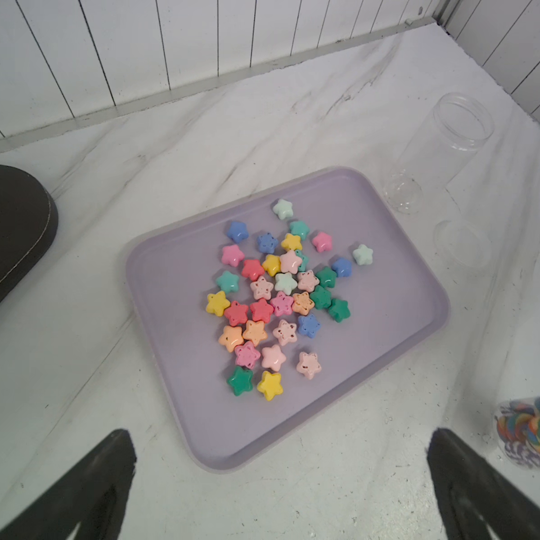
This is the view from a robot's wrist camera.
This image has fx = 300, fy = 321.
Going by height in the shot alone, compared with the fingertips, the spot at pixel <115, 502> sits lower.
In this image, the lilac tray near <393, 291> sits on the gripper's right.
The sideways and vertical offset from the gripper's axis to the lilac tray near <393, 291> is 13.3 cm to the right and 8.6 cm down.
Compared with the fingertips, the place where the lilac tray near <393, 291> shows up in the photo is higher.
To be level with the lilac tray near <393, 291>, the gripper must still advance 23.4 cm.
